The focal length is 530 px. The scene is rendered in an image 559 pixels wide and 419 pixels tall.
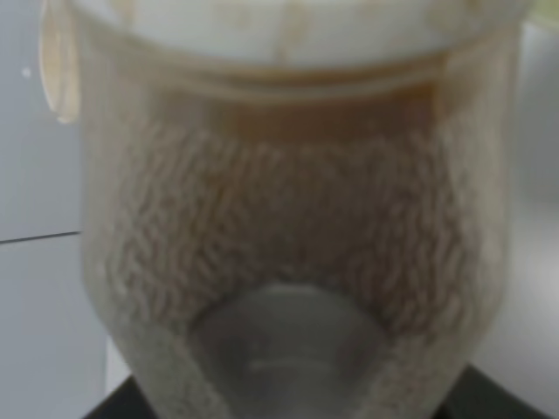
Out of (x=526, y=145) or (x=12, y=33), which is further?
(x=12, y=33)

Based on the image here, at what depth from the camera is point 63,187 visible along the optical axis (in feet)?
1.581

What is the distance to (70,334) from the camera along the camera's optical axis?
562 millimetres

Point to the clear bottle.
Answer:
(288, 262)

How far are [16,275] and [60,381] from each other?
156 mm

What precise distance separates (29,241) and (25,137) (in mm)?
100

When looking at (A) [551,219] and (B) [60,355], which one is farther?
(B) [60,355]

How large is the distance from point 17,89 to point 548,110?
0.404 metres

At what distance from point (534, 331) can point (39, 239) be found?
17.61 inches

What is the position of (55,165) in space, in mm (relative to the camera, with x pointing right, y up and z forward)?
(-196, 36, 470)

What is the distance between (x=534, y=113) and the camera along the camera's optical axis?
14.5 centimetres

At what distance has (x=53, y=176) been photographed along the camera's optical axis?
47.3 cm

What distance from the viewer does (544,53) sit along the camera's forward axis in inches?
5.58

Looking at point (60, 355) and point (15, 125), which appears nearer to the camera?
point (15, 125)

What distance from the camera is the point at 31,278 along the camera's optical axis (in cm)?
50.5

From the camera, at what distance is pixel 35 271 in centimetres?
50.5

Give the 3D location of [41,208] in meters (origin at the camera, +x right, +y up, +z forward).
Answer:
(-0.212, -0.002, 0.480)

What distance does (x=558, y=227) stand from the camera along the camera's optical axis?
141mm
